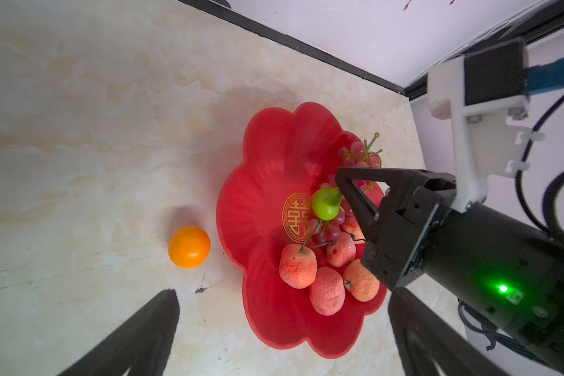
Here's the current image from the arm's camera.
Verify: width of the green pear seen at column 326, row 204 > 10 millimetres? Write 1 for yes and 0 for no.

1

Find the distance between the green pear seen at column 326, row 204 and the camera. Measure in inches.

9.1 inches

